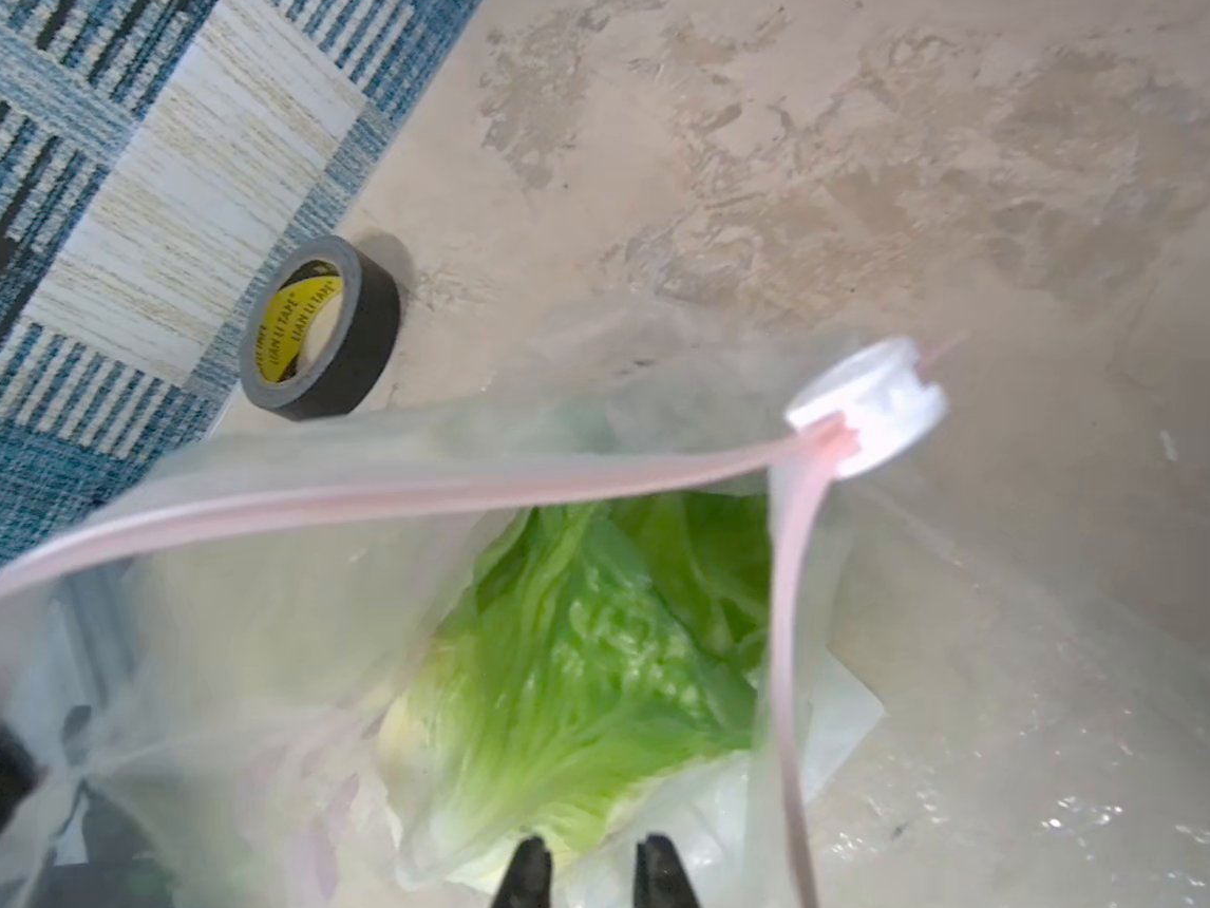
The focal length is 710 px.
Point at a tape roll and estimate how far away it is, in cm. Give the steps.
Position in the image: (305, 379)
Edge pixels: (269, 410), (371, 260)
Span in the image = √((371 − 269)² + (410 − 260)²) = 181 px
Actual span ≈ 10.0 cm
Depth = focal length × actual span ÷ span in the image = 710 × 10.0 ÷ 181 = 39.2 cm
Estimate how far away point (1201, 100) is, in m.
0.235
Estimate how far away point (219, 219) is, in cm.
51.9
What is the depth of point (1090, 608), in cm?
21.0
